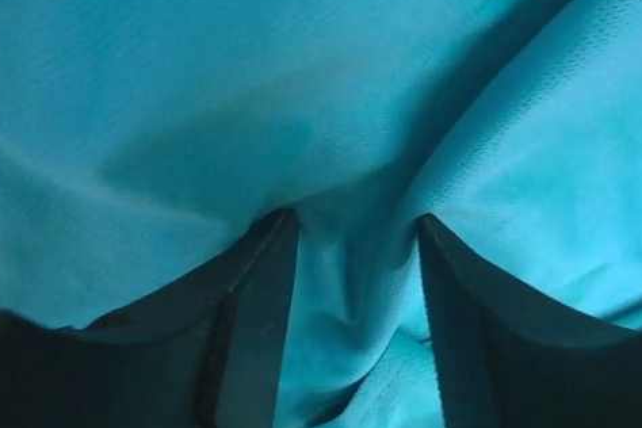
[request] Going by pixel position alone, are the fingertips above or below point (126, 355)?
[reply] above
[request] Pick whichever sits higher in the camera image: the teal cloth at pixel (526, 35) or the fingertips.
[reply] the teal cloth at pixel (526, 35)
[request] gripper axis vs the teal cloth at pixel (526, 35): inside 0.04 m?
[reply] no
